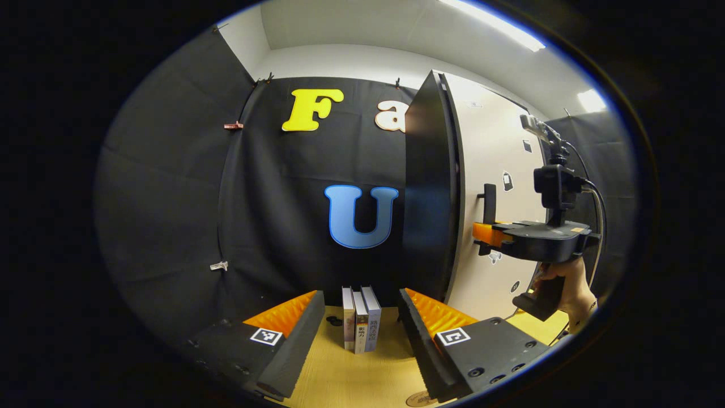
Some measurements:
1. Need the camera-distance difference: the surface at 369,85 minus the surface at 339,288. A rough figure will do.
12 cm more distance.
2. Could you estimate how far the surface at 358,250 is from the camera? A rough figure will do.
It's roughly 76 cm from the lens.
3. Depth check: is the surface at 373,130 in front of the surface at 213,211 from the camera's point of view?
No
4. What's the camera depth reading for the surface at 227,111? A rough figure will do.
It's roughly 60 cm from the lens.
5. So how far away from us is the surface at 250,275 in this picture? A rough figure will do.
Approximately 69 cm.
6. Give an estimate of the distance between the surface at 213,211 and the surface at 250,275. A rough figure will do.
It's about 38 cm.
